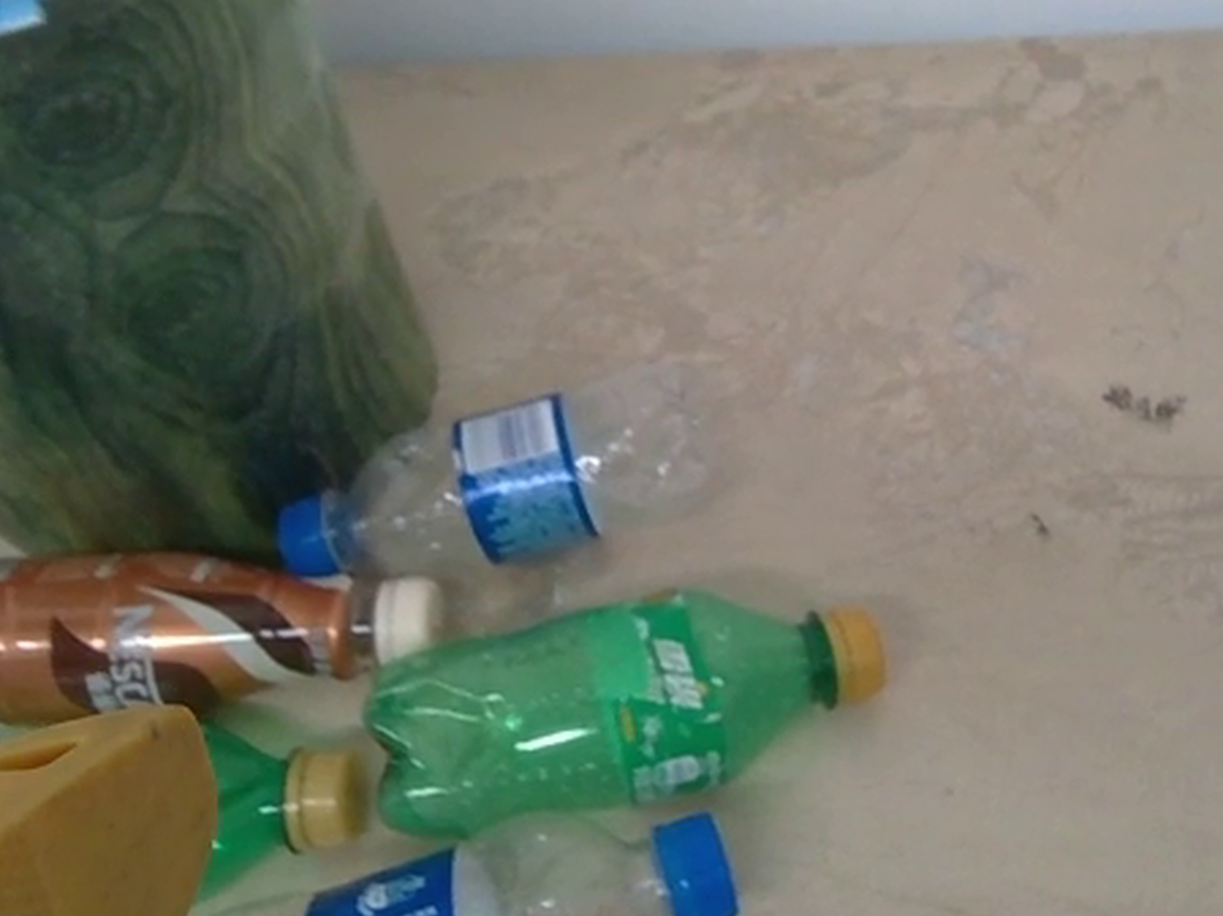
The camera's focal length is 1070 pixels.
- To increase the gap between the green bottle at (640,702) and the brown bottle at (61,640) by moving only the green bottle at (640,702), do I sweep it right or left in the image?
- Right.
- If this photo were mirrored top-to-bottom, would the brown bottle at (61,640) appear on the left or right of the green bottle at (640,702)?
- Left.
